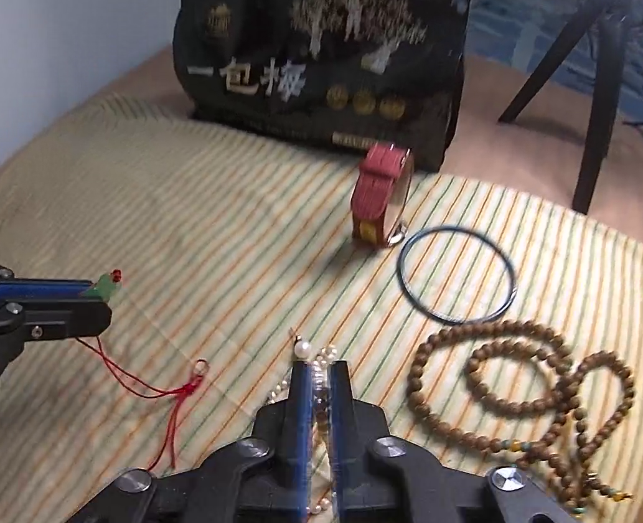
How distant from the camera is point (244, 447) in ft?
0.253

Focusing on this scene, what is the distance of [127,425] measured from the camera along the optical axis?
0.161 meters

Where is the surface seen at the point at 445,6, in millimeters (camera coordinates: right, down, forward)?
(76, -157, 188)

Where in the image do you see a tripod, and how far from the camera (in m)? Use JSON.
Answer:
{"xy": [600, 98], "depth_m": 0.202}

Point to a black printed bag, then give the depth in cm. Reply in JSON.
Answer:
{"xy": [321, 65], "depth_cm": 24.3}

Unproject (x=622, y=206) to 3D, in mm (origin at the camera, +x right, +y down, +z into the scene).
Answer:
(250, -48, 244)

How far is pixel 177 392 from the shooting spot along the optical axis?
0.563 feet

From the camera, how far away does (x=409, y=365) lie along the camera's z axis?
0.175 meters

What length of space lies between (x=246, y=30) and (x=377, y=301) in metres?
0.220

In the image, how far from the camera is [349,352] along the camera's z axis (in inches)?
7.15

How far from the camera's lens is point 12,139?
338mm

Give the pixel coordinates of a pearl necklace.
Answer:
(304, 350)

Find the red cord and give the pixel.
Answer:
[178, 395]

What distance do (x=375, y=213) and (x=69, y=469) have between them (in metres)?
0.210

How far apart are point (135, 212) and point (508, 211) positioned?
0.260 metres

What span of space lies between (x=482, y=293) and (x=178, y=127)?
28.2 centimetres

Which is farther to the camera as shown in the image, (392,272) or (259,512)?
(392,272)

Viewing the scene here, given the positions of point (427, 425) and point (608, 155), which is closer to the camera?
point (427, 425)

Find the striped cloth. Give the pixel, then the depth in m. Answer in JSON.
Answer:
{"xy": [203, 208], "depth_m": 0.251}

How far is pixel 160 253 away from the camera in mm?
229

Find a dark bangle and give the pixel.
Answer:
[458,283]

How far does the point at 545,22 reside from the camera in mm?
628

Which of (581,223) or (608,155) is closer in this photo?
(581,223)
